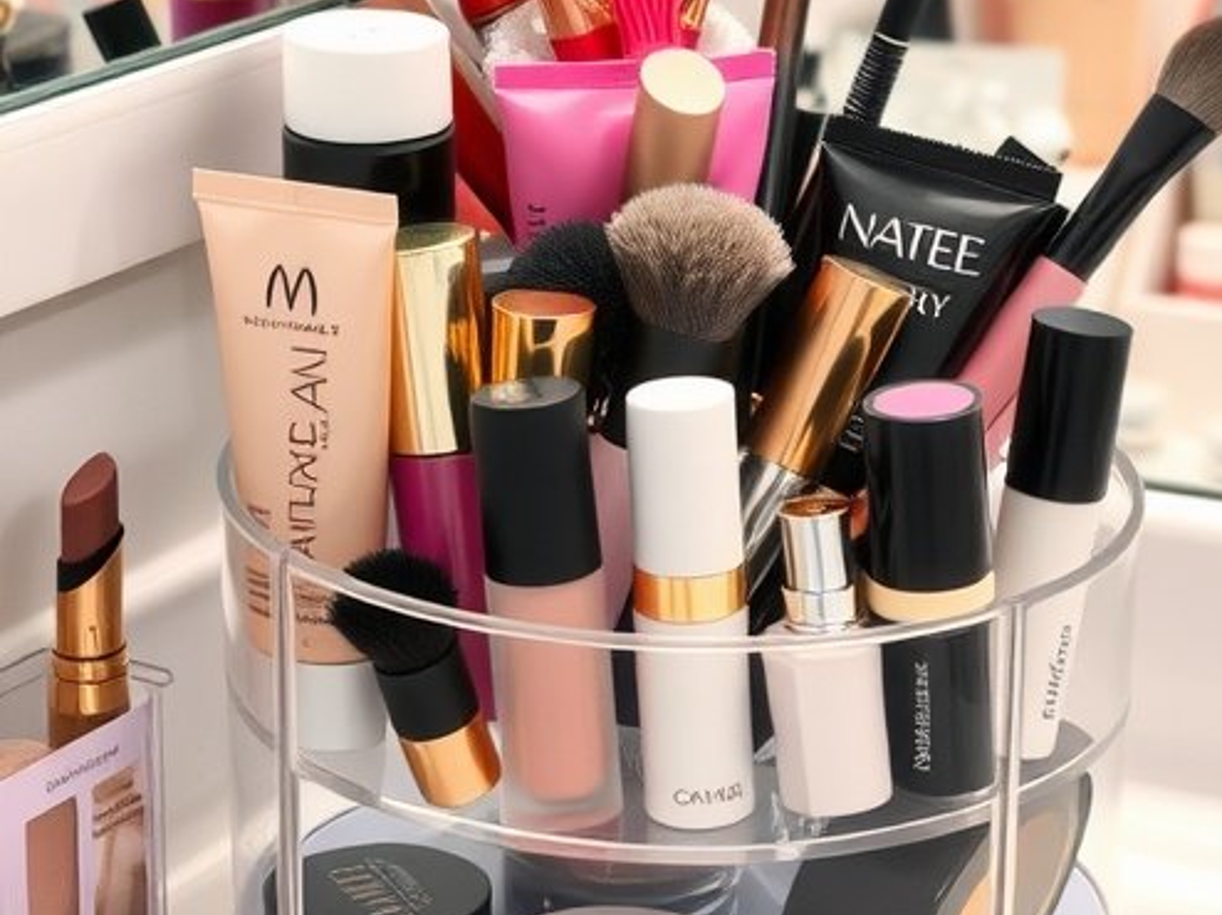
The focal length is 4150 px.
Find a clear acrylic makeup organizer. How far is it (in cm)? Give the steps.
Pixel: (676, 881)
Edges: (233, 874), (1109, 896)
Size in the image = √((1109 - 233)² + (896 - 874)²) = 876 px
Actual size ≈ 21.6 cm
Depth = focal length × actual size / size in the image = 4150 × 21.6 / 876 = 102.3 cm
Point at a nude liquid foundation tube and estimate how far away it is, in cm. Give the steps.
Pixel: (305, 404)
Edges: (290, 181), (330, 750)
Size in the image = √((330 - 290)² + (750 - 181)²) = 570 px
Actual size ≈ 14.0 cm
Depth = focal length × actual size / size in the image = 4150 × 14.0 / 570 = 101.9 cm
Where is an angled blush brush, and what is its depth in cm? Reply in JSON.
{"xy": [1124, 191], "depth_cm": 104.2}
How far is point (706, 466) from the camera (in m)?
0.973
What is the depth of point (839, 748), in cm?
98.1
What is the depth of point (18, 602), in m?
1.084
